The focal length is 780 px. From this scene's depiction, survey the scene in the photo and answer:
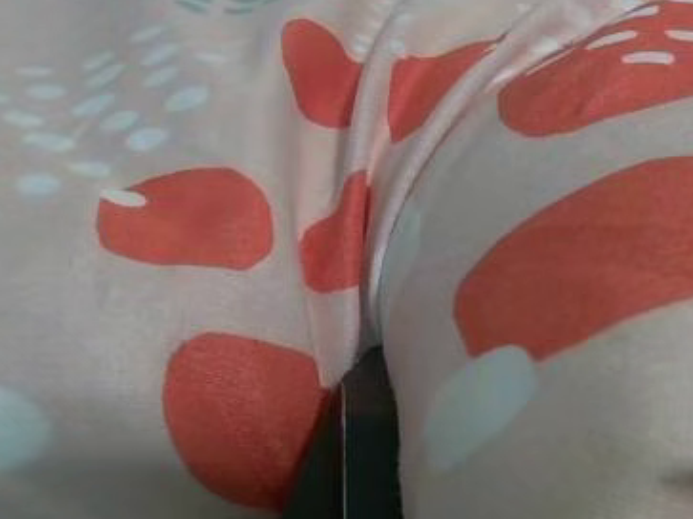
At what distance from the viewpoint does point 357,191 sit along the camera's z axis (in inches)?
4.39

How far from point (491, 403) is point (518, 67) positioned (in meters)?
0.068

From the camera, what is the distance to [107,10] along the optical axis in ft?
0.499

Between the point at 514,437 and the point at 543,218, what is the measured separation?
0.94 inches

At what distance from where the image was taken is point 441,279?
8.2cm

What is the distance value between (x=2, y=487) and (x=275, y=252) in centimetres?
4.2

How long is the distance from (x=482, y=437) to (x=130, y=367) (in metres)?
0.040

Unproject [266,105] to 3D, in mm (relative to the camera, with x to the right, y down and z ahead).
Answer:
(-13, -24, 124)

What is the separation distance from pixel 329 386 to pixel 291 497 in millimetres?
18

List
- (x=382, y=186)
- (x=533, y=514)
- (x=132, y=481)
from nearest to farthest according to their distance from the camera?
(x=533, y=514), (x=132, y=481), (x=382, y=186)

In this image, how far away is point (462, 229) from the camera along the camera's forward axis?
86 mm

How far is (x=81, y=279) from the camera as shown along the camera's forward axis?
9.1 cm

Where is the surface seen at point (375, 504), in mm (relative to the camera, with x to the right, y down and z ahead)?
(3, 23, 73)

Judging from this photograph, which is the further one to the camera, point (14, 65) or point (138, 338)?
point (14, 65)

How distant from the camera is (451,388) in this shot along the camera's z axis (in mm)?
68

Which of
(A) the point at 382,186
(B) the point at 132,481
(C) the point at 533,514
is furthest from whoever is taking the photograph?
(A) the point at 382,186

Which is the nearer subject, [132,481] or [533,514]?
[533,514]

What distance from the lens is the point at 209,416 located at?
0.083m

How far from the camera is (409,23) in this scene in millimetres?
136

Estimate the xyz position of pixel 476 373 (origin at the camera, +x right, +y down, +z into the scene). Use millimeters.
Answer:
(11, 10, 67)

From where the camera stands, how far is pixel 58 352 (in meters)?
0.084

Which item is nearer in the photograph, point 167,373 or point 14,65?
point 167,373

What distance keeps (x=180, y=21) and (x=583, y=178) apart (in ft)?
0.316
